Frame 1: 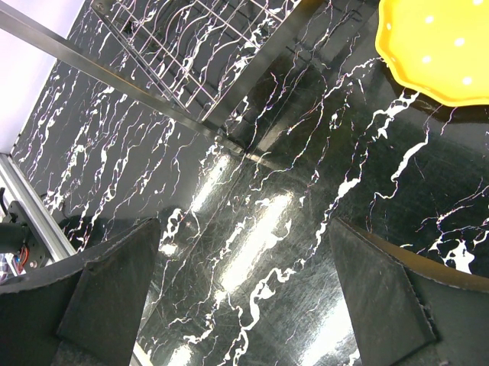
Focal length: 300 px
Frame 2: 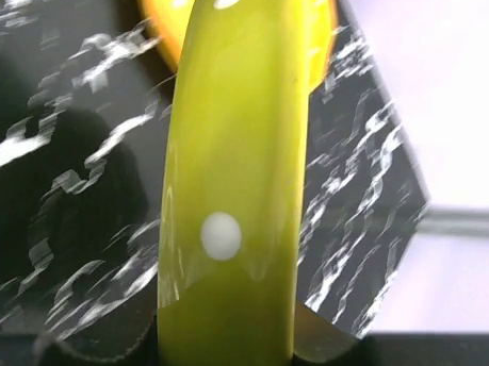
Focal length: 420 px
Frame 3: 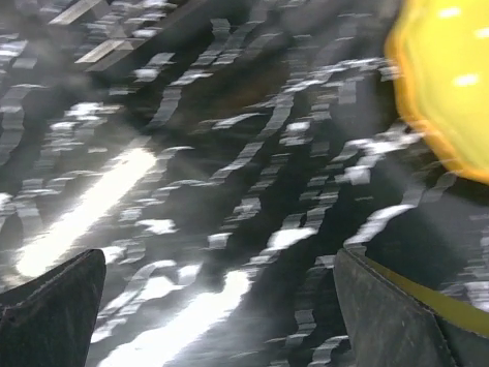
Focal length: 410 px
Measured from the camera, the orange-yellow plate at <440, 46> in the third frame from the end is 0.300 metres away.
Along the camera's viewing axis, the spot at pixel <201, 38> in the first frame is 0.475 metres out.
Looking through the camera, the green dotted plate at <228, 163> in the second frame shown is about 0.063 metres away.
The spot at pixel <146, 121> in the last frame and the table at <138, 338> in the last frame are 0.173 metres apart.
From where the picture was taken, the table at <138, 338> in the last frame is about 0.305 metres away.
